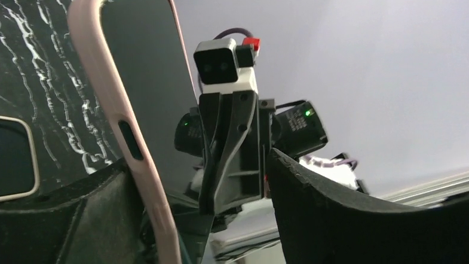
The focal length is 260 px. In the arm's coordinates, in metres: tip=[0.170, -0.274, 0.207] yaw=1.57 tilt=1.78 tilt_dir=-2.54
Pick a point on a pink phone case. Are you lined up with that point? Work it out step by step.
Pink phone case: at (84, 24)
Going straight down, the gripper lands: left of the image
Gap right in the image ~ -0.072 m, ignoring height (the point only appears right of the landing spot because of the viewpoint)
Gap up in the image ~ -0.058 m
Image right, in the arm's axes = (cos(yaw), sin(yaw)) = (cos(1.57), sin(1.57)) = (0.001, 1.000)
Image up, in the arm's axes = (-sin(yaw), cos(yaw)) = (-1.000, 0.001)
Move = gap right * image right + gap up * image up = -0.072 * (0.001, 1.000) + (-0.058) * (-1.000, 0.001) = (0.058, -0.072) m
Goal = tip + move = (0.170, -0.274) + (0.058, -0.072) = (0.228, -0.346) m
Distance to move = sqrt(0.058**2 + (-0.072)**2) = 0.092 m
Lined up (within 0.02 m)? 0.092 >= 0.02, so no
